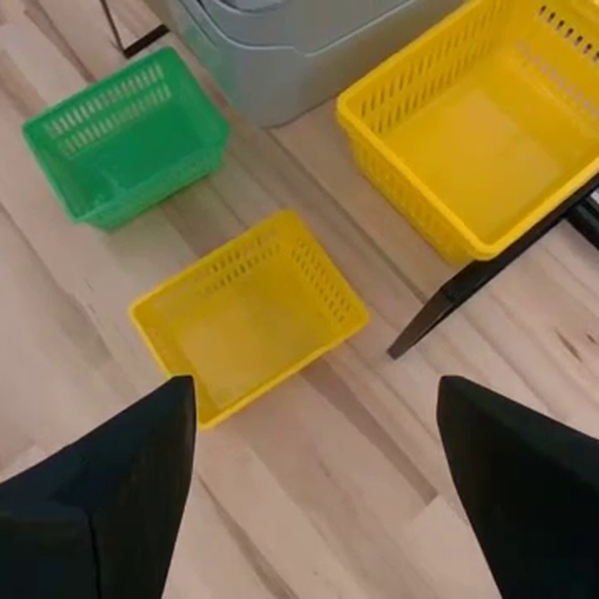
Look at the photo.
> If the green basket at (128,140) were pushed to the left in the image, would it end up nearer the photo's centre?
no
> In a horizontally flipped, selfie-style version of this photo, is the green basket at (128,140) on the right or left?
right
